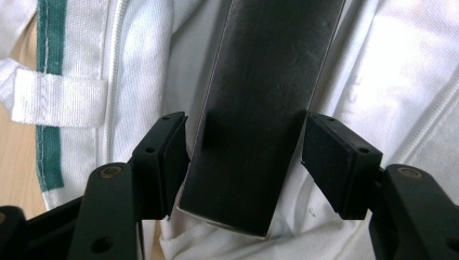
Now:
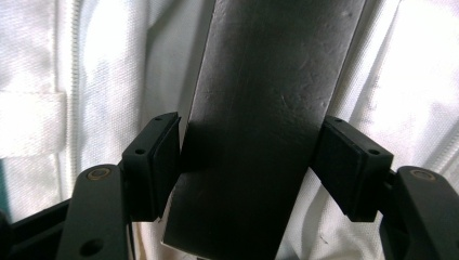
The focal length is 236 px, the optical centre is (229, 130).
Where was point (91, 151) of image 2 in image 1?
[122, 128]
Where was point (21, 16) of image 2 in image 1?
[84, 22]
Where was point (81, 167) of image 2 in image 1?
[114, 142]
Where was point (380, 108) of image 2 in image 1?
[359, 101]
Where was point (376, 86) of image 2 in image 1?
[355, 83]
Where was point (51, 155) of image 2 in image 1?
[93, 129]
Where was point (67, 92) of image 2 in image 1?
[109, 80]
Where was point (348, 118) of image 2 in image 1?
[332, 110]
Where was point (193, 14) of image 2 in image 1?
[207, 25]
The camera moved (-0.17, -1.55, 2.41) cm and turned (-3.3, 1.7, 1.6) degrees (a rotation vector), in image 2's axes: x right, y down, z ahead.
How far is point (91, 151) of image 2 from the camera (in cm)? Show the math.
In image 1: (122, 128)
Lens distortion: small
Without the rotation = (122, 128) rotated by (3.3, -1.7, -1.6) degrees = (113, 117)
Shift in y = 117 - 151 = -34 px
Pixels from centre = 117 - 130 = -13 px
Depth = (focal length × move down - pixels from centre × move ahead) / shift = (236 × (-1.55) - (-13) × 2.41) / (-34) = (-365.8 - (-31.33)) / (-34) = -334.47 / (-34) = 9.8 cm
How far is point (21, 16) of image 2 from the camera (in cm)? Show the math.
In image 1: (84, 22)
Lens distortion: small
Without the rotation = (84, 22) rotated by (3.3, -1.7, -1.6) degrees = (66, 7)
Shift in x = 66 - 21 = 45 px
Pixels from centre = 66 - 229 = -163 px
Depth = (focal length × move right - pixels from centre × move ahead) / shift = (236 × (-0.17) - (-163) × 2.41) / 45 = (-40.12 - (-392.83)) / 45 = 352.71 / 45 = 7.8 cm
